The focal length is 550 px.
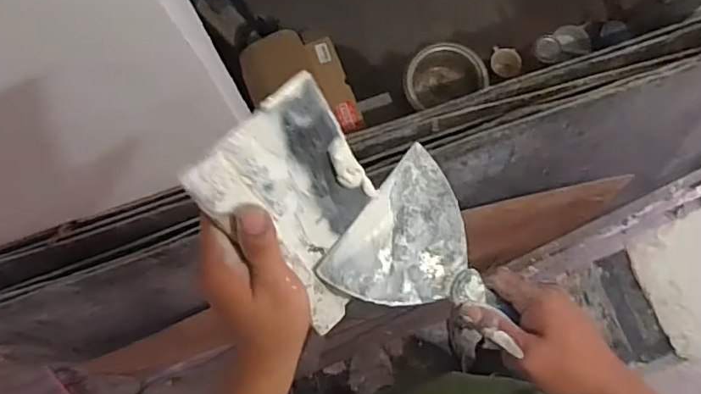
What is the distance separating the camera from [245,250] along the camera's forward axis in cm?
38.0

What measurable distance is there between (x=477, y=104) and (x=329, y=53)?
1.398 ft

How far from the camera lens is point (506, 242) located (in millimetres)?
2193

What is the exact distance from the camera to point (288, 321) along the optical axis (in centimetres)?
40.0

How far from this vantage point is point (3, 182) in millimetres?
1481

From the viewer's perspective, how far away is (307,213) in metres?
0.42

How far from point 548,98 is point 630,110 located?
0.30 meters

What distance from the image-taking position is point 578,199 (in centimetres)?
198.4

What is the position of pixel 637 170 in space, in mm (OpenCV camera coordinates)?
(1011, -93, 1906)

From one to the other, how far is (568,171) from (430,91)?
22.23 inches

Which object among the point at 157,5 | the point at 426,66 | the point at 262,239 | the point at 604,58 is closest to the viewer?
the point at 262,239

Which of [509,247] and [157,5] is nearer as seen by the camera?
[157,5]

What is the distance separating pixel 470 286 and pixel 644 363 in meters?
1.25

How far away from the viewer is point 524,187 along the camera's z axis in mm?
1810

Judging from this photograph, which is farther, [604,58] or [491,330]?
[604,58]

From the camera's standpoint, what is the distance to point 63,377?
87.05 inches

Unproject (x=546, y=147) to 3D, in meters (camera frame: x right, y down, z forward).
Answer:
(0.585, -0.149, 1.628)

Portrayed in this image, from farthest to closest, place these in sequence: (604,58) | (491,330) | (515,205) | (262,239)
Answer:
(515,205), (604,58), (491,330), (262,239)

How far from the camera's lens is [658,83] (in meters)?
1.42

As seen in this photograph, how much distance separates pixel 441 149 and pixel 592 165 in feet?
2.36

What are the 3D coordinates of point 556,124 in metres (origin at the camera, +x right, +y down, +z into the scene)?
(0.552, -0.195, 1.460)

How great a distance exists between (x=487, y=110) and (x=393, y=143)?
252 mm

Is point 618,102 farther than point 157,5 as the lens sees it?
Yes
